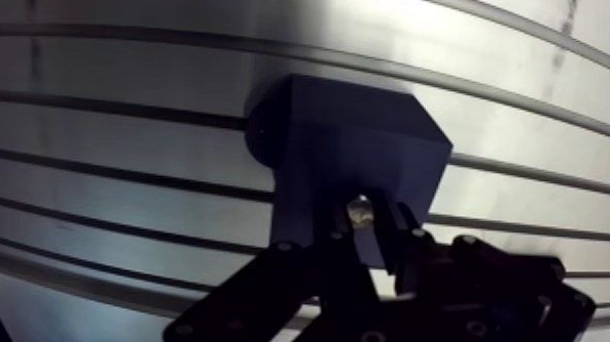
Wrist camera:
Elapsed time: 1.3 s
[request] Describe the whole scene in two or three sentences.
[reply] A black gripper reaches in from the bottom of the view toward a dark blue, box-like object with a rounded part on its left side. A small shiny, pale piece is visible between the fingers. Behind them is a silvery metallic surface crossed by long parallel grooves that look curved through the lens.
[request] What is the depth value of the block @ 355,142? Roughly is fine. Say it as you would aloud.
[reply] Seventeen centimetres.
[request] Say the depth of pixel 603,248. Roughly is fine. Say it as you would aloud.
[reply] Thirty centimetres.
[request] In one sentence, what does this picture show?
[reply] A black gripper is positioned at a dark blue box-shaped object on a grooved, silvery surface.
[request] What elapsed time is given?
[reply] 1.3 s
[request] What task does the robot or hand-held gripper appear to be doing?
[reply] Grasping or handling an object
